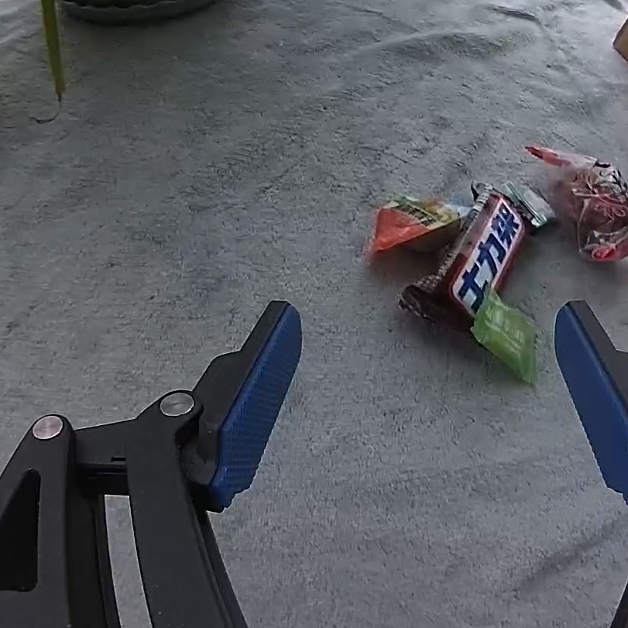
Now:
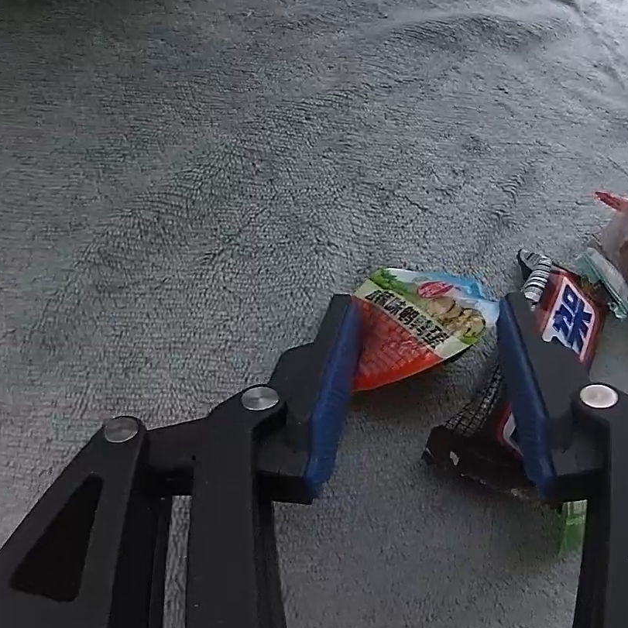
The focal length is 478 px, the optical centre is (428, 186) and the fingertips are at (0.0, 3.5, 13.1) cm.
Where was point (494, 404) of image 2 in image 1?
[446, 270]
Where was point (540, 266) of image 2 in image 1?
[484, 191]
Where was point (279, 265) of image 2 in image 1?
[308, 196]
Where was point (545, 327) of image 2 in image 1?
[485, 227]
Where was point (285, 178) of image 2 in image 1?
[310, 145]
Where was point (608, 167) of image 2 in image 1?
[551, 138]
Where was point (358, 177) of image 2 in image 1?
[358, 144]
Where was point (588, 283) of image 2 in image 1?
[514, 202]
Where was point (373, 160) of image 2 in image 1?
[369, 133]
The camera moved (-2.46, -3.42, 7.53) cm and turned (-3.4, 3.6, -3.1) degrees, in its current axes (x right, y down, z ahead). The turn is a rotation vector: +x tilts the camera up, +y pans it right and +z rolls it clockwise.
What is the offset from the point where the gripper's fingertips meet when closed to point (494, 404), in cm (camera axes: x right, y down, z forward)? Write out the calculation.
In image 1: (446, 270)
Lens distortion: too large to triangulate
Estimated depth ~ 11.3 cm
Right of the camera ~ 1.7 cm
Down from the camera ~ 5.6 cm
From the fingertips = (right, down, depth) - fingertips = (1.7, 5.6, 11.3) - (0.0, 3.5, 13.1) = (1.7, 2.1, -1.8) cm
If I closed now, would that point be between the fingertips? maybe
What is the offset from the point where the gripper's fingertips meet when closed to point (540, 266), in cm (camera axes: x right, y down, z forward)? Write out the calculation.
In image 1: (484, 191)
Lens distortion: small
With the camera's turn undone = (484, 191) rotated by (3.4, -3.6, 3.1) degrees = (454, 165)
Disparity in y = 165 - 266 = -101 px
Pixels from centre = 165 - 186 = -21 px
Depth = (focal length * move down - pixels from centre * move ahead) / disparity = (478 * (-3.42) - (-21) * 7.53) / (-101) = (-1634.76 - (-158.13)) / (-101) = -1476.63 / (-101) = 14.6 cm
Right of the camera = (x - centre x) * depth / focal length = (540 - 428) * 14.6 / 478 = 3.4 cm
Down from the camera = (y - centre y) * depth / focal length = (266 - 186) * 14.6 / 478 = 2.4 cm
From the fingertips = (right, down, depth) - fingertips = (3.4, 2.4, 14.6) - (0.0, 3.5, 13.1) = (3.4, -1.1, 1.5) cm
If I closed now, would that point be between the fingertips? no
